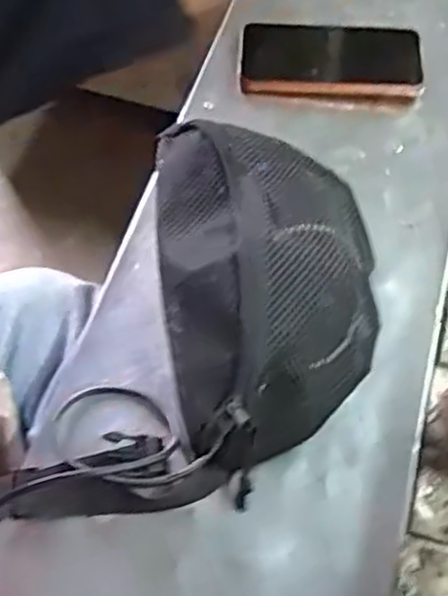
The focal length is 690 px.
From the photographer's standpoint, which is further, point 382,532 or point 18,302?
point 18,302

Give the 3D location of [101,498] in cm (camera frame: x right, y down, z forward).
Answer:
(-7.6, 12.4, 42.1)

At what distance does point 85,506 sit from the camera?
16.63 inches

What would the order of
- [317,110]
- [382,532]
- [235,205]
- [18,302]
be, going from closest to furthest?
1. [382,532]
2. [235,205]
3. [18,302]
4. [317,110]

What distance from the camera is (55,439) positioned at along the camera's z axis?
1.498 feet

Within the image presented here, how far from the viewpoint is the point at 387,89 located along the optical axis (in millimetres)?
612

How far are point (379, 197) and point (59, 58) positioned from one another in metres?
0.330

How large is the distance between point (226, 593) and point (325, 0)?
0.534 metres

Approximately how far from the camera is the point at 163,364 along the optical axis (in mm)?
488

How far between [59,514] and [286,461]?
14.7 cm

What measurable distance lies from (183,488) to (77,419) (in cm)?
9.0

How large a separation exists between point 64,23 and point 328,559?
323mm

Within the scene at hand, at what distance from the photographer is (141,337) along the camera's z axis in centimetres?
50.0

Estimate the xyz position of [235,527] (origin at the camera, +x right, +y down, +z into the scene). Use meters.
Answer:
(0.007, 0.144, 0.423)

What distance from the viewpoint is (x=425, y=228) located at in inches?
21.64

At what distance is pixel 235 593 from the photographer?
40.5 cm

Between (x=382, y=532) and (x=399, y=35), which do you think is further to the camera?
(x=399, y=35)

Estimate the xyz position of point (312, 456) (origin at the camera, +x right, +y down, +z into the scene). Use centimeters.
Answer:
(5.8, 10.4, 44.2)

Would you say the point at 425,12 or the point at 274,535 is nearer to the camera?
the point at 274,535

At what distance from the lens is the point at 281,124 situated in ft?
1.982

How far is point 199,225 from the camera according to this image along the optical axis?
0.483m

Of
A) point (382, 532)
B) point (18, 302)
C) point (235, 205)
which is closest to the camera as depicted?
point (382, 532)

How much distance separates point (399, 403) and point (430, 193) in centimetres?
19.4
